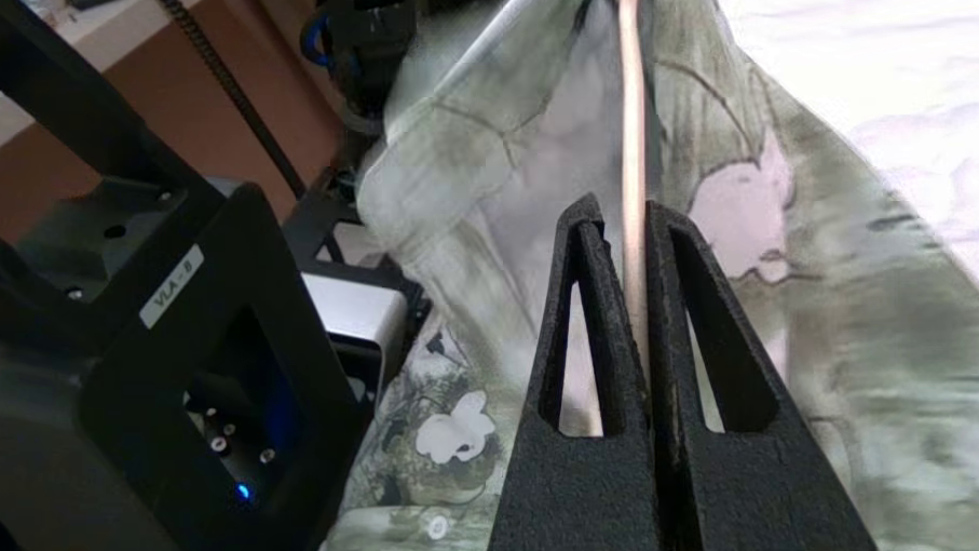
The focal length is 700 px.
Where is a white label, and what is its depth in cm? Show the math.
Position in the image: (190, 264)
Edge pixels: (142, 323), (201, 250)
Size in the image = √((201 − 142)² + (323 − 250)²) = 94 px
Actual size ≈ 3.7 cm
Depth = focal length × actual size ÷ size in the image = 700 × 3.7 ÷ 94 = 27.6 cm
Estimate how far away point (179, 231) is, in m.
0.286
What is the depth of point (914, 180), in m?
0.450
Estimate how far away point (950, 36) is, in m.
0.561
